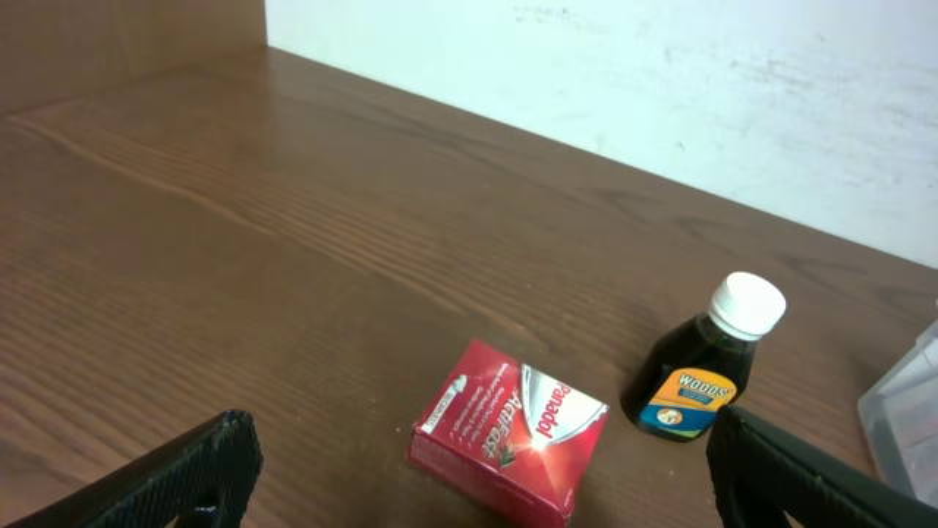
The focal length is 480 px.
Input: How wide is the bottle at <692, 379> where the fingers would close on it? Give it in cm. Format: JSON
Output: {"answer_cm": 4.7}
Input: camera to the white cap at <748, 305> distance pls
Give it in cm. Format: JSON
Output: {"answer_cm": 23.1}
